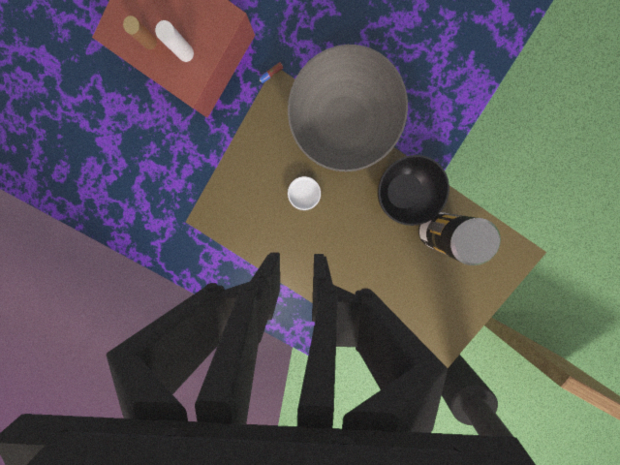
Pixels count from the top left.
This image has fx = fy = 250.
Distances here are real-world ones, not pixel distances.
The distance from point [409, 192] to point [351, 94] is 196 mm.
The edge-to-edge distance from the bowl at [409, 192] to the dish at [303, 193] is 97 mm.
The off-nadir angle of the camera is 9 degrees.
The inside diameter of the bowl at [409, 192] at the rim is 106 mm.
